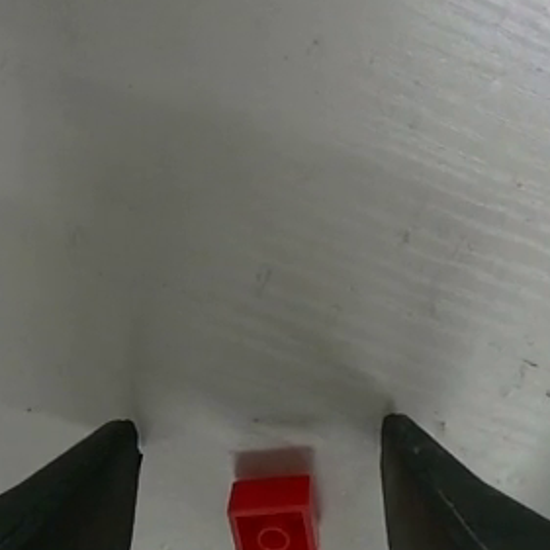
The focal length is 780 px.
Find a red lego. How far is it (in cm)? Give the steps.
Position in the image: (271, 509)
Edge pixels: (231, 527), (313, 520)
Size in pixels = √((313 − 231)² + (527 − 520)²) = 82 px
True size ≈ 1.6 cm
Depth = focal length × true size ÷ size in pixels = 780 × 1.6 ÷ 82 = 15.2 cm
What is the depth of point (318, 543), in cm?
15.9
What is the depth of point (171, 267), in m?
0.14
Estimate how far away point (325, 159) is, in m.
0.13
